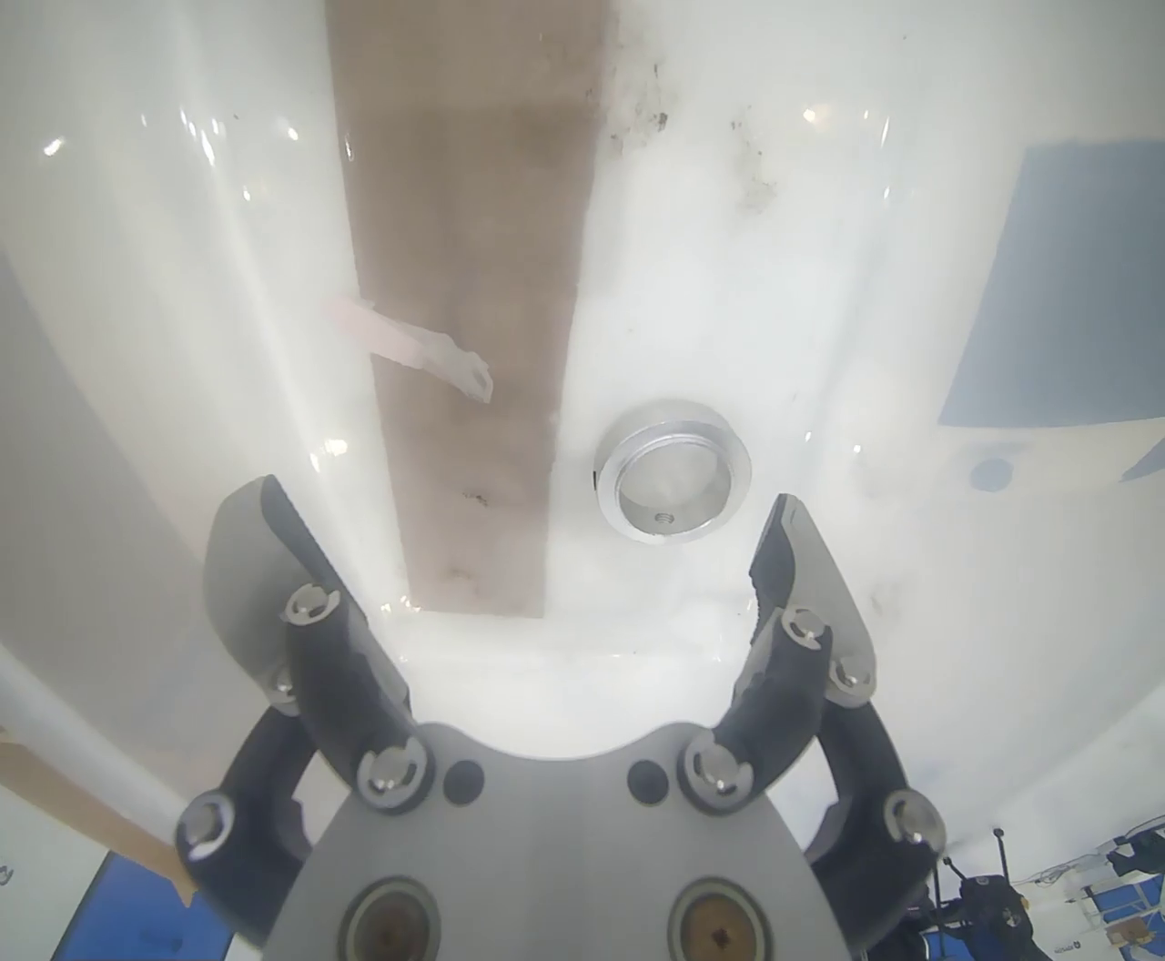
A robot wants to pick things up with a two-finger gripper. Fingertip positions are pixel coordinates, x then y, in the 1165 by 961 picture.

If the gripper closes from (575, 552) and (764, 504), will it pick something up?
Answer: No

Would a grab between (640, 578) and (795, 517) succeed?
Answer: No

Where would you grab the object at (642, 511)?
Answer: [[570, 499], [779, 440]]

